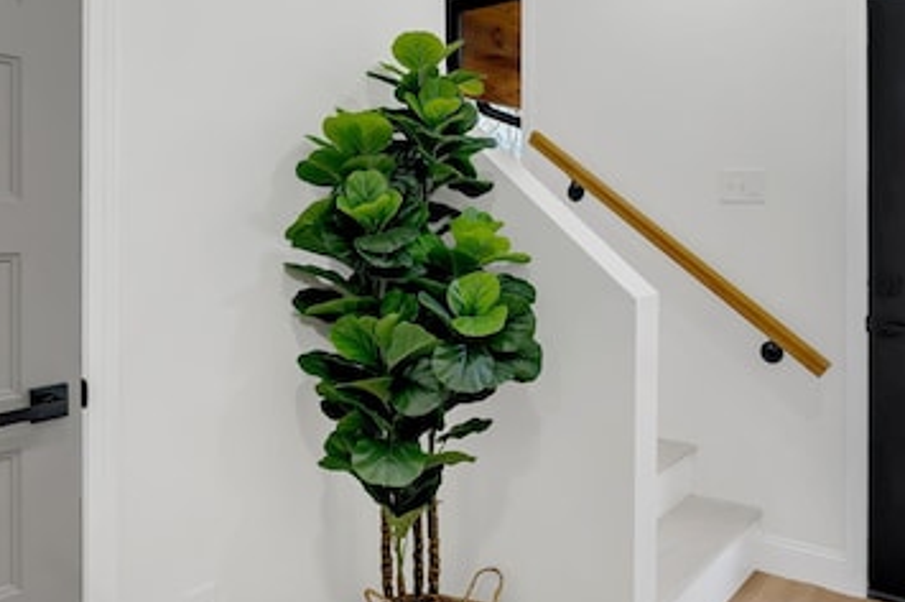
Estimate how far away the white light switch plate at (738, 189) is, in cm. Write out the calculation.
Edge pixels: (718, 187), (765, 187)
True size: about 17.5 cm
Apparent size = 765 - 718 = 47 px
Focal length: about 770 px
Distance = focal length * true size / apparent size = 770 * 17.5 / 47 = 286.7 cm
